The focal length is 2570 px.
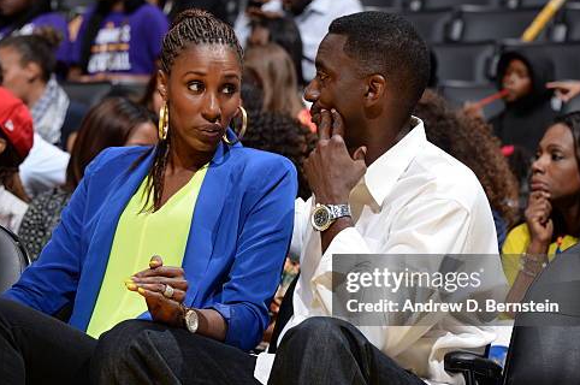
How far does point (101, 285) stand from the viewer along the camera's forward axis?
5835 mm

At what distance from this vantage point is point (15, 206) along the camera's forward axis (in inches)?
329

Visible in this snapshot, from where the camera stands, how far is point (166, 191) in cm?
595

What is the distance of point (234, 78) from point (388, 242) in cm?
73

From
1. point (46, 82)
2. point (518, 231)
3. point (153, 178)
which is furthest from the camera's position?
point (46, 82)

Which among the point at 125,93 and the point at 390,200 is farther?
the point at 125,93

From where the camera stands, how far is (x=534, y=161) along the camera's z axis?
27.1 ft

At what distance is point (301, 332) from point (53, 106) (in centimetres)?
714

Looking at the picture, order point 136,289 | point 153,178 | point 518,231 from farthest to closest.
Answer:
point 518,231 > point 153,178 > point 136,289

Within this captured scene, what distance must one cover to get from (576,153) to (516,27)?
6.60m

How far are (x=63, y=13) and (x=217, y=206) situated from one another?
9.96 meters

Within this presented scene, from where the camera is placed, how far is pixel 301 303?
5687 mm

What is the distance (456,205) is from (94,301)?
3.21ft

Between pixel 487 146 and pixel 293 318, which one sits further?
pixel 487 146

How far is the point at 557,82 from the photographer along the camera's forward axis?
39.0 feet

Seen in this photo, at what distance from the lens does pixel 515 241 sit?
8327 mm

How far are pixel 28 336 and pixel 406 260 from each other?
785 millimetres

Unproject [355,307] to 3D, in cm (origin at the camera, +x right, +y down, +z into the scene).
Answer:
(13, 24, 526)

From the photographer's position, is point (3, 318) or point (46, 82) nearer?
point (3, 318)

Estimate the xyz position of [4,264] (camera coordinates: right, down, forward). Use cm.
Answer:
(-72, 18, 642)

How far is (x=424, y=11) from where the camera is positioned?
14859 mm

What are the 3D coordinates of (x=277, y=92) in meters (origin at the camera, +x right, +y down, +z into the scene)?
(-0.05, -0.41, 10.51)

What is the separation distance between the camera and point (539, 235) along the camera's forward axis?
317 inches
